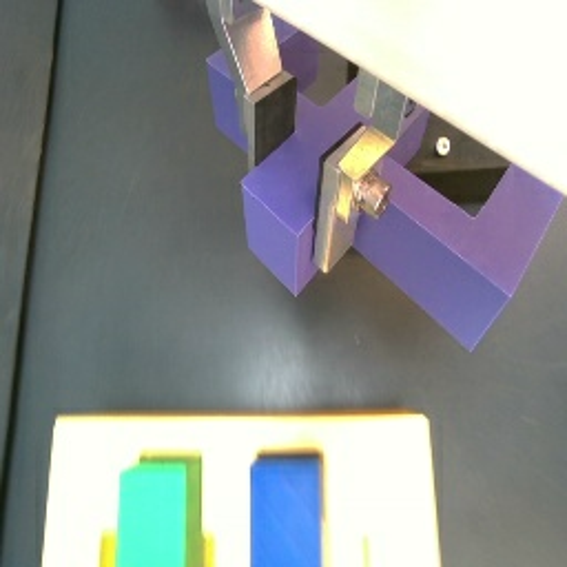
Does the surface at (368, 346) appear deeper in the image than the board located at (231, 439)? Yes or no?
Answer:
Yes.
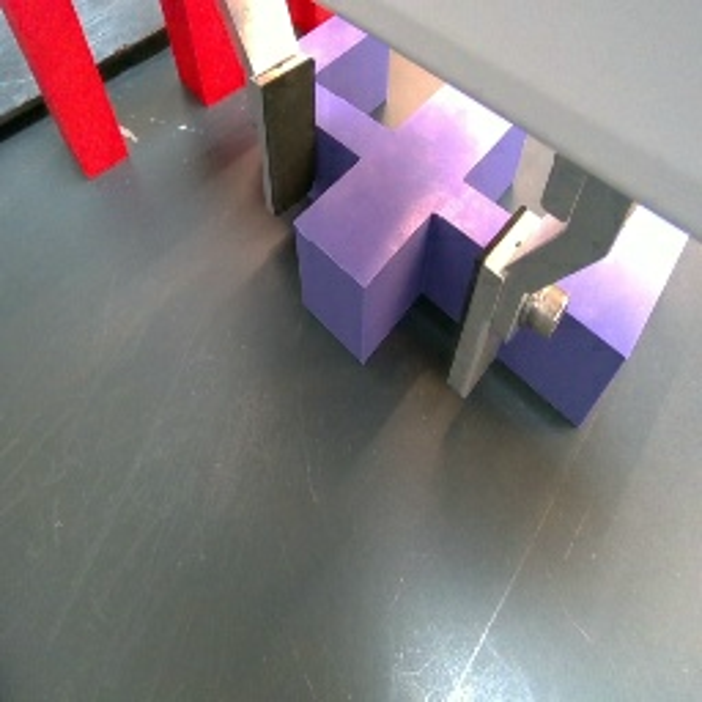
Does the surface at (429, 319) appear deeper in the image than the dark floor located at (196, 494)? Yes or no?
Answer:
Yes.
